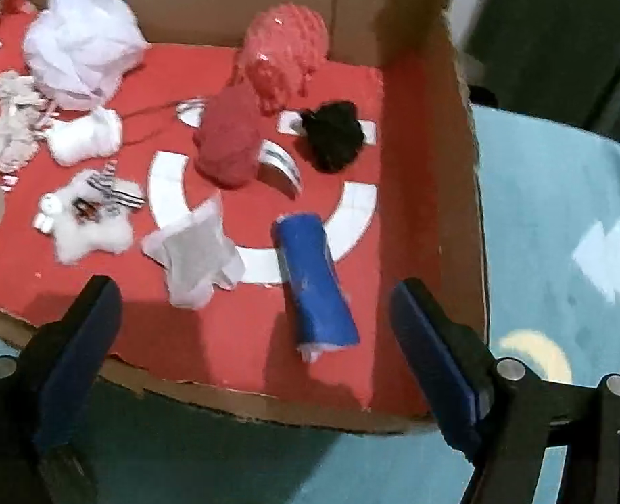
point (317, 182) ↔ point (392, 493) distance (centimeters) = 17.9
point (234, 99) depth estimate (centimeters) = 23.6
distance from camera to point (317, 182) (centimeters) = 24.9
